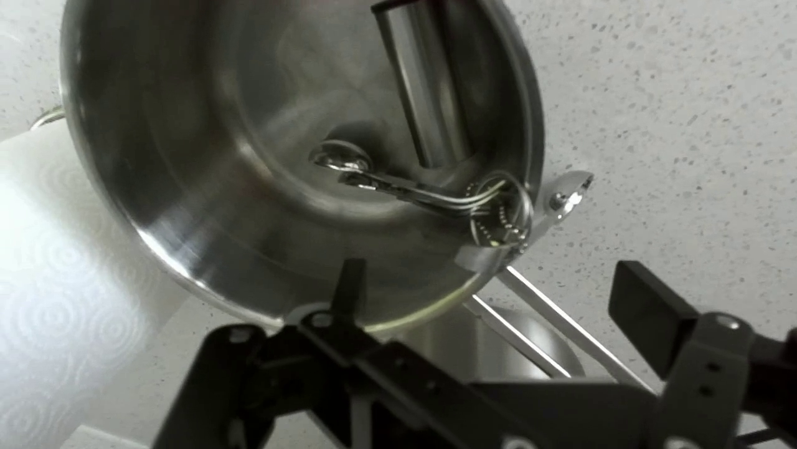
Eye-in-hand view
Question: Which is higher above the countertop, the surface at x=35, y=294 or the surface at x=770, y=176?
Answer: It's the surface at x=35, y=294.

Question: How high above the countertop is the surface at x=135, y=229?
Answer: Its height is 9.8 cm.

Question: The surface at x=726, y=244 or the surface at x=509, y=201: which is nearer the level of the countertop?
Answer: It's the surface at x=726, y=244.

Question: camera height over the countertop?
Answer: The camera is at 25.0 cm.

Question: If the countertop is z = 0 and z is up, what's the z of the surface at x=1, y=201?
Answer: It's 10.7 cm up.

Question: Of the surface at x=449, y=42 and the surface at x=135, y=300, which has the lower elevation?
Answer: The surface at x=449, y=42 is lower.

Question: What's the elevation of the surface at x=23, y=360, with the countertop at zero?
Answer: It's 14.9 cm up.

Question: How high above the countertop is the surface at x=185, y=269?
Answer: It's 9.6 cm up.

